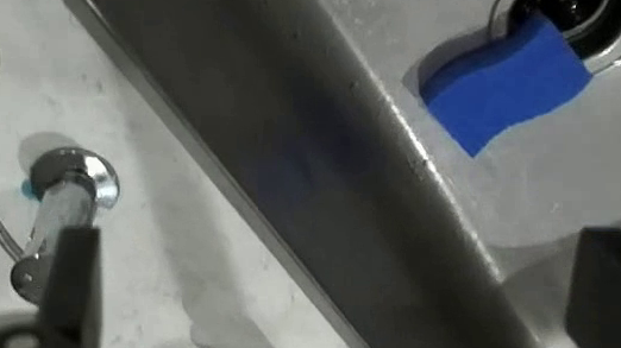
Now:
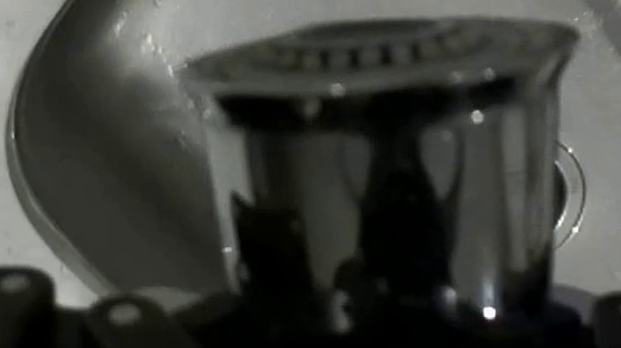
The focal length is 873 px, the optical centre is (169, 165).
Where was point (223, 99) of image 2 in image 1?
moved
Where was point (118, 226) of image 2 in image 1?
out of view
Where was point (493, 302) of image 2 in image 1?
moved
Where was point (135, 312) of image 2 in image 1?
on the gripper
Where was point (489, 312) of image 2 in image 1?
moved
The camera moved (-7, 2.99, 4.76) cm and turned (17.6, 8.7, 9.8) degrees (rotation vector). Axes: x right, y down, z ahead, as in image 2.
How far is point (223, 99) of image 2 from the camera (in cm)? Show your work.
In image 1: it moved, so can't triangulate
Depth ≈ 12.1 cm
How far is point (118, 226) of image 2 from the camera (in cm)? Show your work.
In image 1: out of view, so can't triangulate
Depth ≈ 46.7 cm
